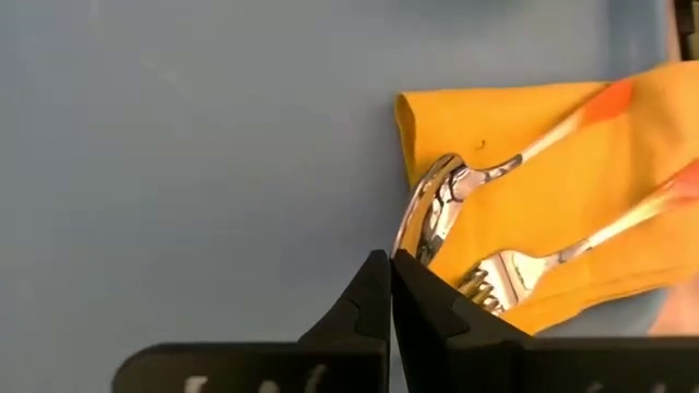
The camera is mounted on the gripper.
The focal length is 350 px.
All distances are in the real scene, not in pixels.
> Calculate the distance from the spot at 410,233 to the spot at 69,90.
around 12.7 centimetres
> how far between the spot at 509,221 and the spot at 246,307
around 12.5 centimetres
> Judging by depth only, is the spot at 330,292 nearer to the viewer than the spot at 69,90? Return a boolean.
false
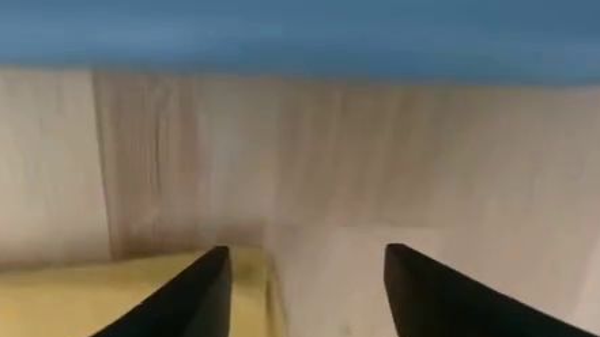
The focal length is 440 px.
> Calculate the distance from the spot at 144,310 to the spot at 95,80.
around 6.2 centimetres
> how far between the spot at 170,7 and the spot at 61,292
around 8.7 centimetres
> Judging by depth only, is the spot at 403,112 nearer to the viewer than the spot at 144,310? Return a boolean.
false
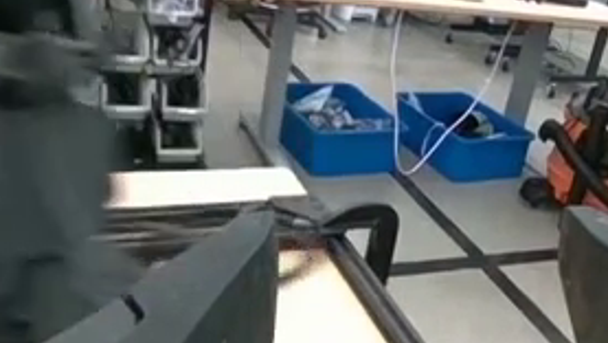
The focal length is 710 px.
> Calculate the distance from the spot at 200,291 to the spot at 130,49.
around 226.8 centimetres
> how far between the spot at 372,139 and the spot at 584,80
around 206.6 centimetres
> Judging by depth only, is the spot at 244,38 nearer to the viewer than the spot at 130,49? Return a boolean.
false
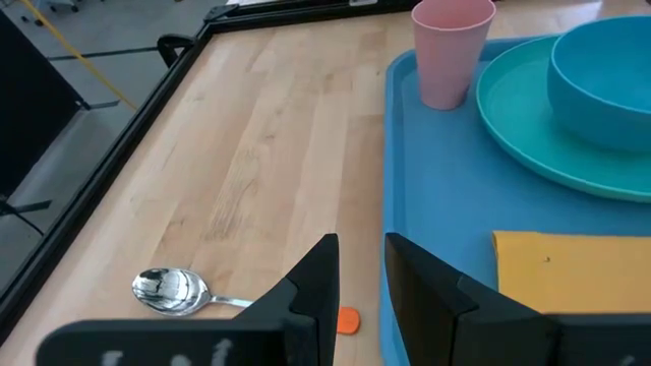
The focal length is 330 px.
> Calculate the distance from the spot at 556,88 to the spot at 212,218.
around 37.8 centimetres
> how far between the spot at 462,17 and the spot at 215,281
around 40.3 centimetres
> Judging by depth only, is the spot at 323,16 nearer to the viewer than the spot at 462,17? Return a boolean.
false
